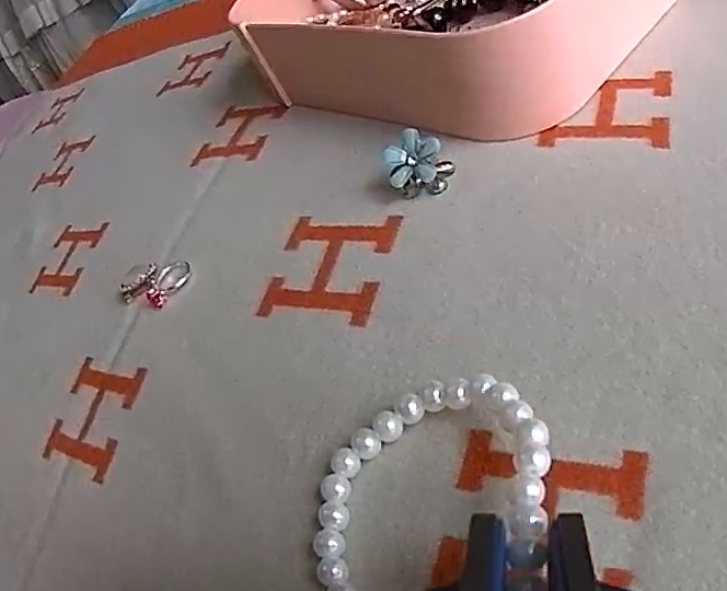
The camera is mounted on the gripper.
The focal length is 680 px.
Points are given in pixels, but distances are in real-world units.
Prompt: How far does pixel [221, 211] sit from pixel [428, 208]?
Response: 3.9 inches

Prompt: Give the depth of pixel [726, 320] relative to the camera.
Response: 5.9 inches

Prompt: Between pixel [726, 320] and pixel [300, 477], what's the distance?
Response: 4.8 inches

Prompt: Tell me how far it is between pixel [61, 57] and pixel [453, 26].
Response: 65.6 inches

